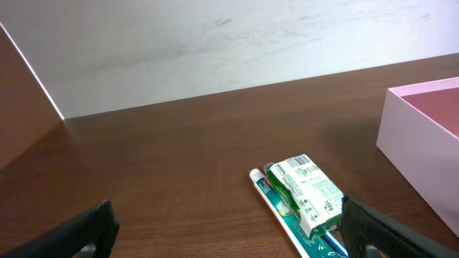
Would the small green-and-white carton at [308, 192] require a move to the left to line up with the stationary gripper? Yes.
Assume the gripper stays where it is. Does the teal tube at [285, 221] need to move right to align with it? No.
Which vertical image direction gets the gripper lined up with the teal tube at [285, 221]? Down.
